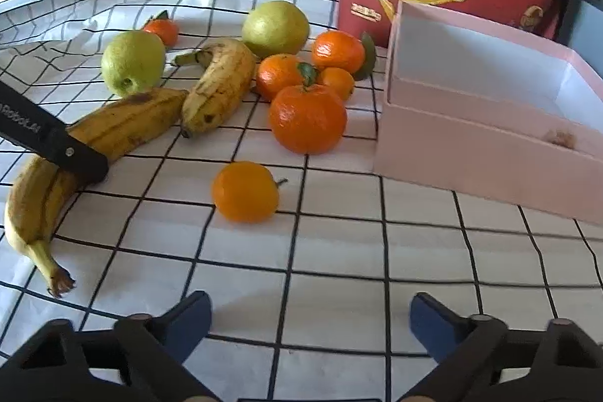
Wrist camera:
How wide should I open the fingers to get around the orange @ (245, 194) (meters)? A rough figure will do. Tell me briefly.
The physical width of the orange @ (245, 194) comes out to 0.03 meters.

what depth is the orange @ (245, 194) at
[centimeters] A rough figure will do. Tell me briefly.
Along the camera's viewing axis, the orange @ (245, 194) is 18 centimeters out.

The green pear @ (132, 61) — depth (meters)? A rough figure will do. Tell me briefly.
From the viewpoint of this photo, the green pear @ (132, 61) is 0.25 meters away.

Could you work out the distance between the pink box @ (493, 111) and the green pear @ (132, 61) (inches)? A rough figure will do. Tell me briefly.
The distance separating the pink box @ (493, 111) and the green pear @ (132, 61) is roughly 10 inches.

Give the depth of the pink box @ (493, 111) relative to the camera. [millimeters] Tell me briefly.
The distance from the camera to the pink box @ (493, 111) is 177 millimeters.

